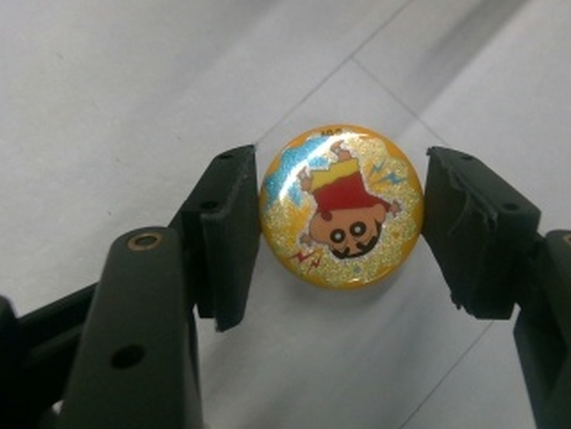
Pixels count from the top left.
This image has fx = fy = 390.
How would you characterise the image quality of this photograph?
The image is somewhat soft and grainy.
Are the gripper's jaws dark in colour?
Yes, the gripper's jaws are dark in colour.
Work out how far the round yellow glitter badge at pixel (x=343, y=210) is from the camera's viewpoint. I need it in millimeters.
It's 93 mm away.
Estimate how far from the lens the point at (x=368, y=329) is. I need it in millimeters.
Roughly 117 mm.
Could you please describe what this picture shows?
A round, glittery yellow badge bearing an upside-down cartoon character in a red top and yellow shorts is positioned between two dark gripper jaws above a pale surface.
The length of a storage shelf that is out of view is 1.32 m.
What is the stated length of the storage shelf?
The stated length of the storage shelf is 1.32 m.
